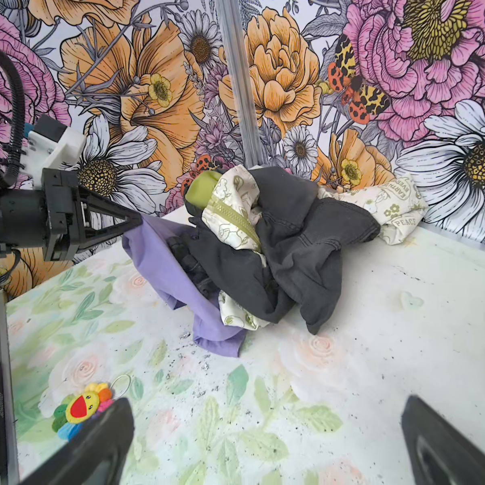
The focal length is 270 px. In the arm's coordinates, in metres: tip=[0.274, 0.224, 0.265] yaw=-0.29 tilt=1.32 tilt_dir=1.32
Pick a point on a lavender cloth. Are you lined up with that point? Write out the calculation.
Lavender cloth: pixel (146, 248)
Spot straight below the gripper: below the picture
Gap right in the picture ≈ -0.180 m
Gap up in the picture ≈ 0.249 m
Picture right, in the arm's axes = (cos(yaw), sin(yaw)) = (cos(-0.29), sin(-0.29)) = (0.958, -0.286)
Picture up, in the arm's axes = (-sin(yaw), cos(yaw)) = (0.286, 0.958)
Move = gap right · picture right + gap up · picture up = -0.180 · (0.958, -0.286) + 0.249 · (0.286, 0.958) = (-0.101, 0.290) m
New position = tip + move = (0.274, 0.224) + (-0.101, 0.290) = (0.173, 0.514) m
Length of the move = √((-0.101)² + 0.290²) = 0.307 m
Lined up (within 0.02 m)? 0.307 ≥ 0.02, so no
